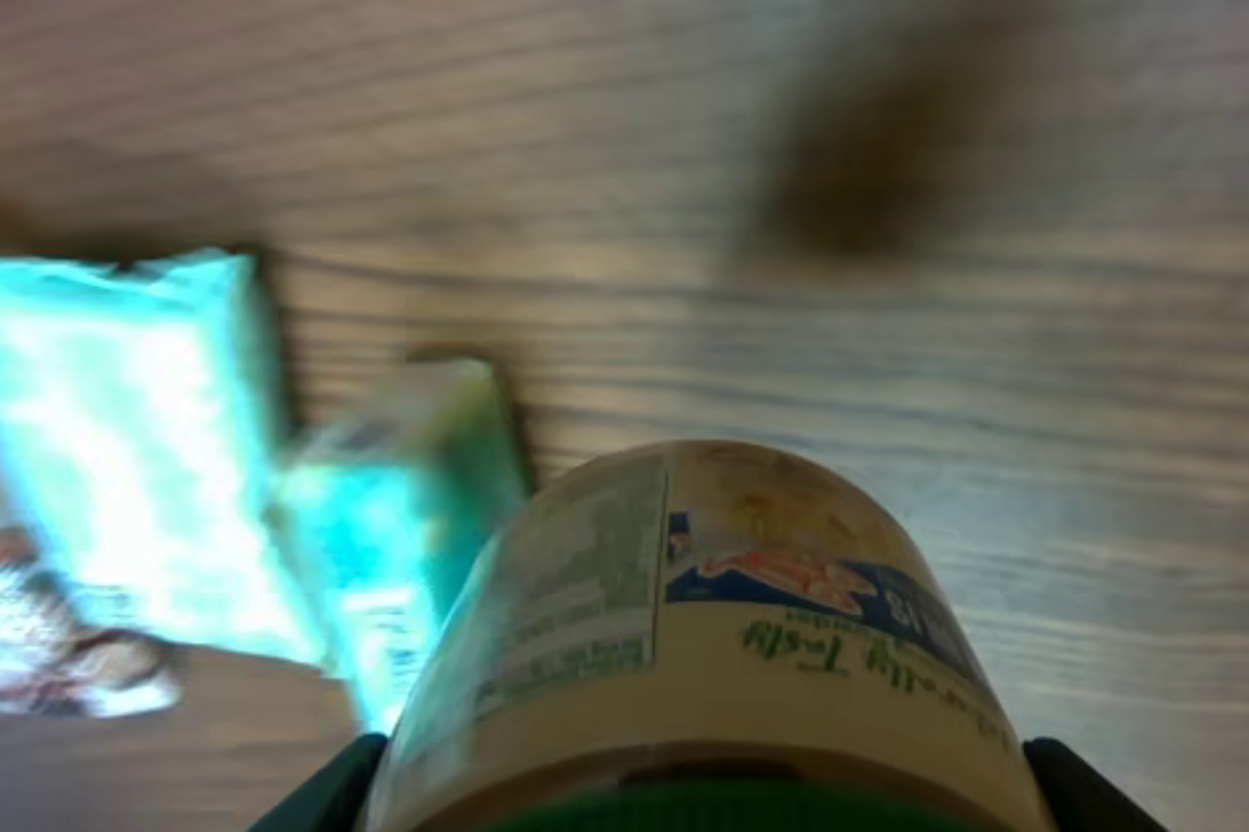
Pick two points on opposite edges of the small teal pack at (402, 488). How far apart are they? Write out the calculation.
True size ~ 6.3 cm
Opposite edges: (326, 621), (476, 362)
Size in pixels = sqrt((476 - 326)**2 + (621 - 362)**2) = 299 px
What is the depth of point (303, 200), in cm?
18.3
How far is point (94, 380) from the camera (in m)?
0.185
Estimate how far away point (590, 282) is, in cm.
17.9
